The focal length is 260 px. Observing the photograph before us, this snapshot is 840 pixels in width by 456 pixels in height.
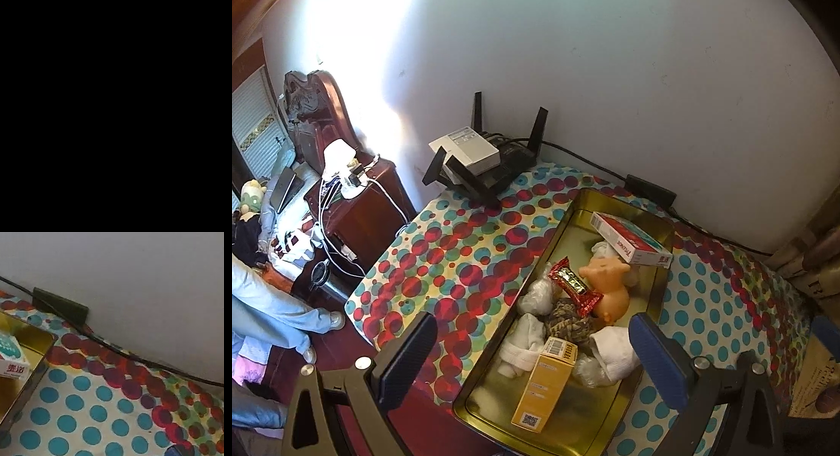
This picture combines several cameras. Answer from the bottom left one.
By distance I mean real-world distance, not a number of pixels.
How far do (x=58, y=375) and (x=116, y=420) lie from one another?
100 millimetres

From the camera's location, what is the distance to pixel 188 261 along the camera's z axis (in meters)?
0.328

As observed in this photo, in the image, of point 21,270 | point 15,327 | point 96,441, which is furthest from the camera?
point 21,270

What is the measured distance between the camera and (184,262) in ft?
1.086

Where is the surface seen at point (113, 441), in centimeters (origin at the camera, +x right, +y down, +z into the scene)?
(0.5, 12.0, 31.2)

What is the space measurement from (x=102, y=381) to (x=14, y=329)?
0.468ft

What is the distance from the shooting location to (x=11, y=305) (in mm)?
413

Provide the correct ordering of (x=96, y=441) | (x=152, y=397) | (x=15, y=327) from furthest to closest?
(x=152, y=397) → (x=15, y=327) → (x=96, y=441)

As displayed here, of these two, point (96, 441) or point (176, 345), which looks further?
point (176, 345)

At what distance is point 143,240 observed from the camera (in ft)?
1.077

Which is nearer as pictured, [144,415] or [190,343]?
[144,415]

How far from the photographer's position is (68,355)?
0.381 metres

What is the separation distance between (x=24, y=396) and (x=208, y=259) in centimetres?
28.6

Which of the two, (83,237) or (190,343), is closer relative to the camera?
(83,237)

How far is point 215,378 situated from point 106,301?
22.0 centimetres

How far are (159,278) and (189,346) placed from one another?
0.118 m

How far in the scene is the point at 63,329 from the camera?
412 mm

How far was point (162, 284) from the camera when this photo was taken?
361mm

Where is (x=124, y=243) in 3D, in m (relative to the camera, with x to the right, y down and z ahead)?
(0.022, -0.135, 0.339)

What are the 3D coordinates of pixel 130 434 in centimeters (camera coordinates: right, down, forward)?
(2.7, 11.5, 32.8)

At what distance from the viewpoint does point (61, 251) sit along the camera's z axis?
1.217 feet

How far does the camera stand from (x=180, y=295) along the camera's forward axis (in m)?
0.362

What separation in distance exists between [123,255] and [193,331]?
0.151 meters
